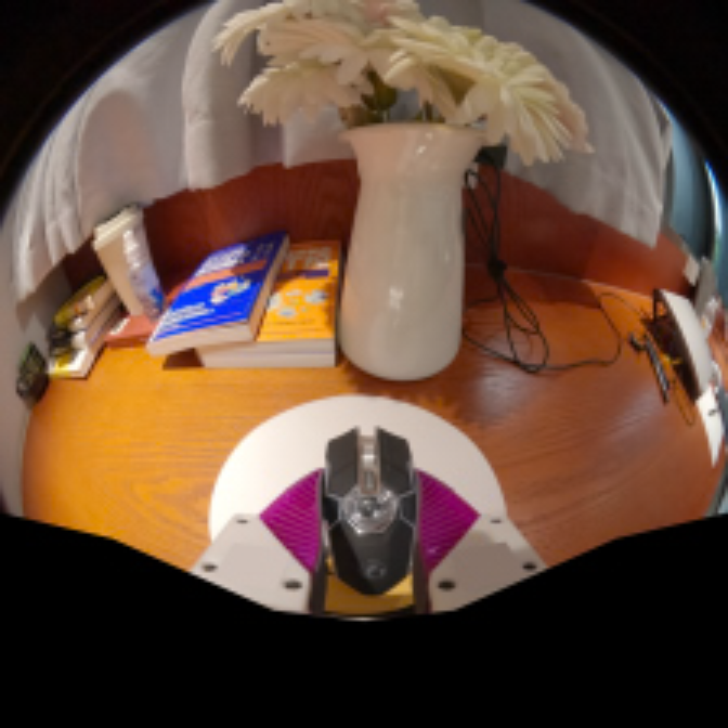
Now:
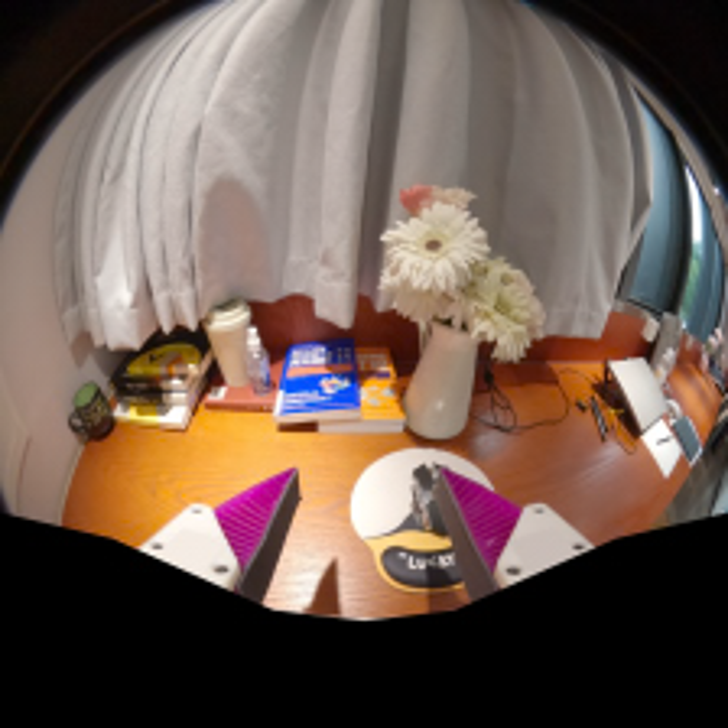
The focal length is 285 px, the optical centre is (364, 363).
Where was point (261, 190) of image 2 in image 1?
[140, 84]
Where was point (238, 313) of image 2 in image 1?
[119, 220]
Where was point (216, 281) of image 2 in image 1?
[95, 191]
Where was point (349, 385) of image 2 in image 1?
[247, 287]
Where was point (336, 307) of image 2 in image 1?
[194, 160]
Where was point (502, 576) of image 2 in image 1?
on the gripper
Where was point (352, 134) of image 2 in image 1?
out of view
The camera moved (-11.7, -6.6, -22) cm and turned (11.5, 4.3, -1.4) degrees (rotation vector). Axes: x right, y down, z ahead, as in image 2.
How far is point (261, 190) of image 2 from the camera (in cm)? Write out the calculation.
Match in image 1: (140, 84)
Lens distortion: too large to triangulate
Estimated depth ≈ 34.2 cm
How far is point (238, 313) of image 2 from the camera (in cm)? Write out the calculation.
Match in image 1: (119, 220)
Lens distortion: too large to triangulate
Estimated depth ≈ 44.8 cm
